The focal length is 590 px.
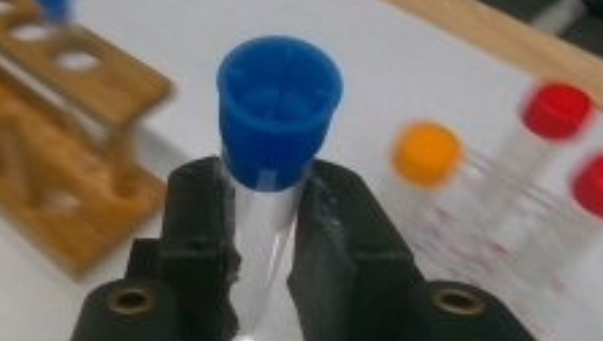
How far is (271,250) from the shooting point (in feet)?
0.314

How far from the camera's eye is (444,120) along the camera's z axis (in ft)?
1.309

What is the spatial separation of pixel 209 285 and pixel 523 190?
0.194 meters

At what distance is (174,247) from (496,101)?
38.0cm

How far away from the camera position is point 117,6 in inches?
16.55

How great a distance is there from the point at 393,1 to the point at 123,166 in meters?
0.329

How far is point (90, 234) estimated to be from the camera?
10.68 inches

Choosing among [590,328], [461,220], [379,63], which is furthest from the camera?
[379,63]

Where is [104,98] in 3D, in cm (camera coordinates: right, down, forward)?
(-8.2, -3.0, 23.5)

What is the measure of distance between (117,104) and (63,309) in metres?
0.102

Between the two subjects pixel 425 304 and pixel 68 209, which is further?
pixel 68 209

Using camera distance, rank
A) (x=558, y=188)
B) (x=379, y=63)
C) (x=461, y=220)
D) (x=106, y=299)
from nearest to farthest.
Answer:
(x=106, y=299) < (x=461, y=220) < (x=558, y=188) < (x=379, y=63)

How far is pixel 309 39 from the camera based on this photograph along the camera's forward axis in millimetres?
433

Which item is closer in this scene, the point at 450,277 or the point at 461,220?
the point at 450,277

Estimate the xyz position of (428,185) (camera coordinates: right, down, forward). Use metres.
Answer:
(0.040, 0.005, 0.200)

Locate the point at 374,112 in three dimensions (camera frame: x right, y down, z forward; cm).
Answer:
(4.5, -3.7, 39.2)

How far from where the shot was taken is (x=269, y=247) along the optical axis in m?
0.095

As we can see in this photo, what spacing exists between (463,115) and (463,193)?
0.157 metres

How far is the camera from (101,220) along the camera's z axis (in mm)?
278

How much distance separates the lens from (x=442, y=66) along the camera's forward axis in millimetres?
439

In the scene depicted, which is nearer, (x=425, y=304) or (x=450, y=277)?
(x=425, y=304)

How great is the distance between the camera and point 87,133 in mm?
307
